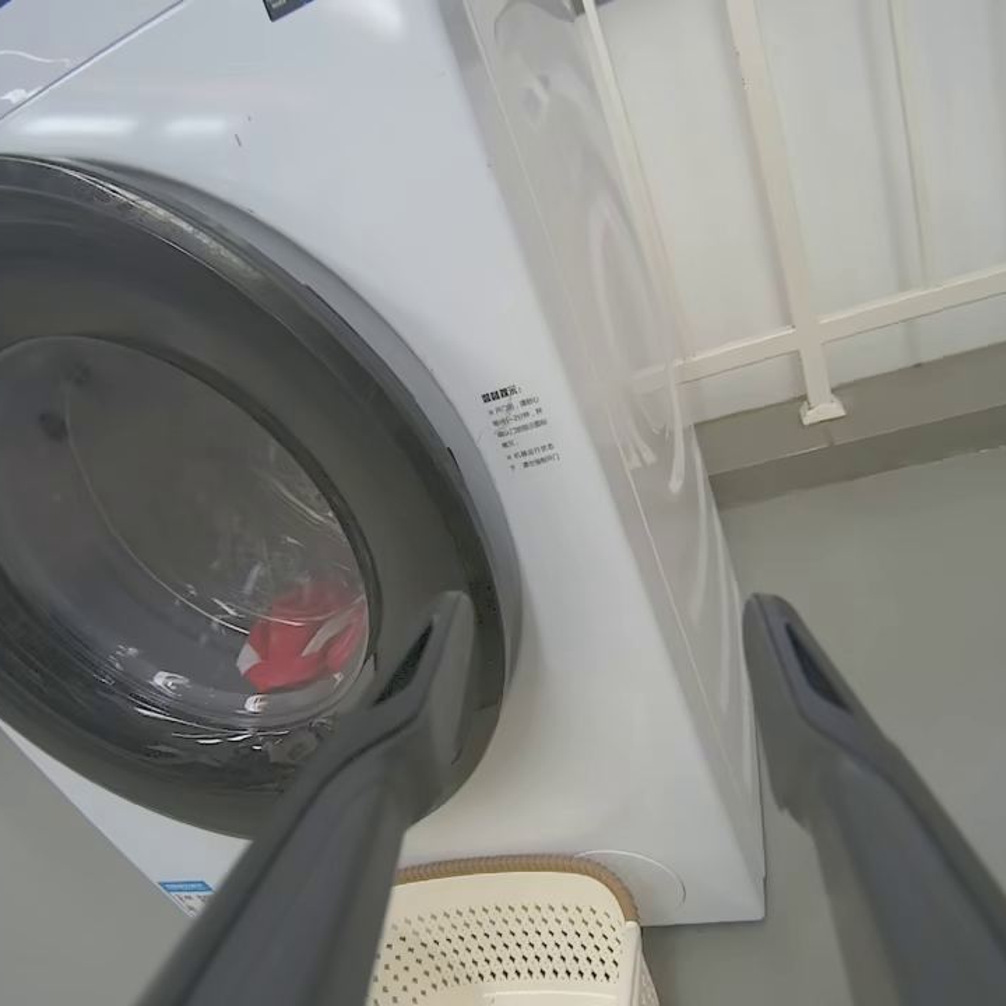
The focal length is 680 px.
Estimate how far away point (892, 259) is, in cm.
119.9
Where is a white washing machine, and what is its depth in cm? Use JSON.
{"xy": [185, 347], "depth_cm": 35.5}
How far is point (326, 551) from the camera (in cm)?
52.3
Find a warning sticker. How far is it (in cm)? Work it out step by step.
Location: (513, 407)
Endpoints: (506, 386), (527, 468)
Size in pixels = √((527 − 506)² + (468 − 386)²) = 85 px
Real size ≈ 4.6 cm
Depth = focal length × real size ÷ size in pixels = 680 × 4.6 ÷ 85 = 36.8 cm
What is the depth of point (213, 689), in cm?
55.9
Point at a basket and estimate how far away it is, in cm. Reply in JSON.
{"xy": [513, 927], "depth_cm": 59.2}
